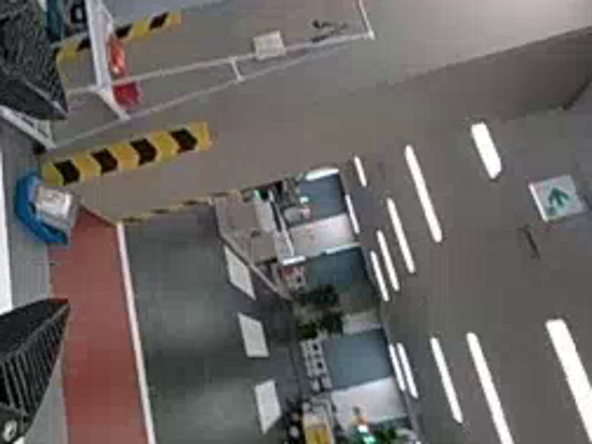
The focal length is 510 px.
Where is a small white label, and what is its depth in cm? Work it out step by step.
Location: (555, 191)
Endpoints: (537, 204), (577, 191)
Span in pixels = √((577 − 537)² + (204 − 191)²) = 42 px
Actual span ≈ 22.5 cm
Depth = focal length × actual span / span in pixels = 510 × 22.5 / 42 = 273.2 cm
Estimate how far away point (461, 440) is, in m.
7.903
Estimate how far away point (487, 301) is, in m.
5.130
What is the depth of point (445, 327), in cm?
729.3
